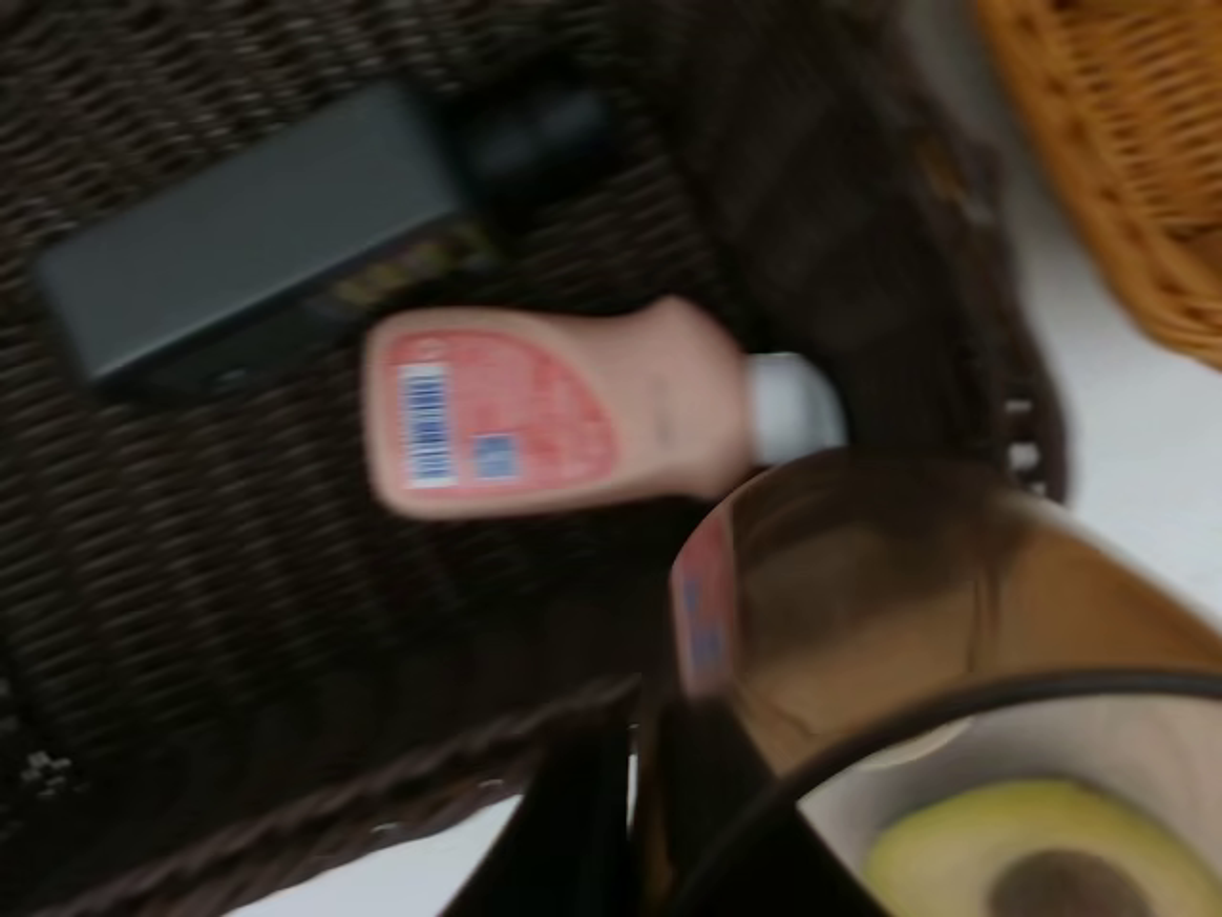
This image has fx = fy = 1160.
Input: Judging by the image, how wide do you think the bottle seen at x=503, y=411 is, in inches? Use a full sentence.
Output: Side to side, the width of the bottle seen at x=503, y=411 is about 1.8 in.
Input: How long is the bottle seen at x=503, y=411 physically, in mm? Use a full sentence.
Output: The length of the bottle seen at x=503, y=411 is about 113 mm.
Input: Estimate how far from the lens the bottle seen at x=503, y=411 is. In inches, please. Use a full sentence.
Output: Seen from the camera, the bottle seen at x=503, y=411 lies at a depth of 11.0 in.
